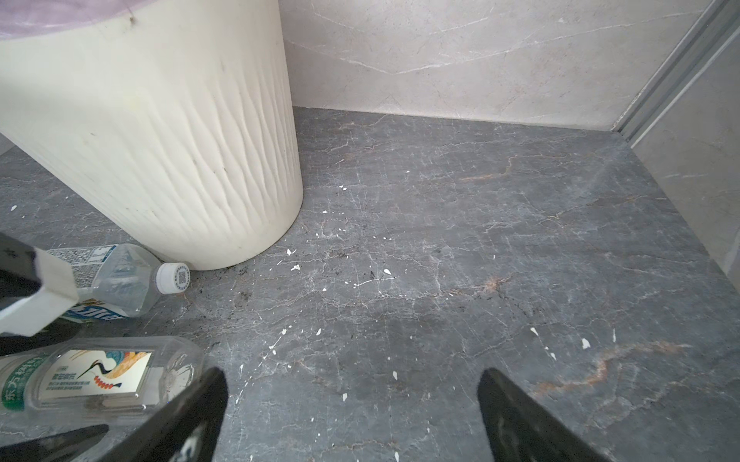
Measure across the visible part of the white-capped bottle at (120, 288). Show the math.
Actual size ≈ 7.0 cm
Opposite edges: (117, 244), (122, 317)
Apparent size = √((122 − 117)² + (317 − 244)²) = 73 px
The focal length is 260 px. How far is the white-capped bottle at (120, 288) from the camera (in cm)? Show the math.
Depth = focal length × actual size / apparent size = 260 × 7.0 / 73 = 24.9 cm
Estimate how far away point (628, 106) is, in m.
0.467
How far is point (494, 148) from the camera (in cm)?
44.7
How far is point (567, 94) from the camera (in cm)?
47.0
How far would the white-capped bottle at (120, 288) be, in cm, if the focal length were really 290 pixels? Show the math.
Depth = focal length × actual size / apparent size = 290 × 7.0 / 73 = 27.8 cm
